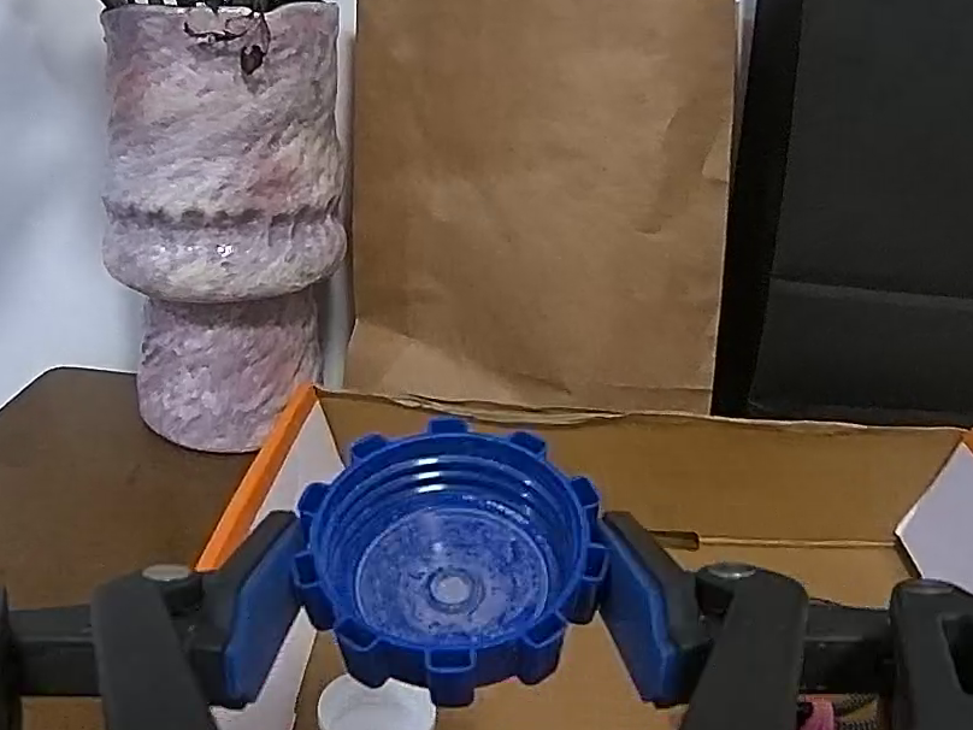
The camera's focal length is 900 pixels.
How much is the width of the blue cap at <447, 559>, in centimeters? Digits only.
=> 4.7
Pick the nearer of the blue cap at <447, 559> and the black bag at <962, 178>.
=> blue cap
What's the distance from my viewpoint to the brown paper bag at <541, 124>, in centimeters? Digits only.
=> 45.4
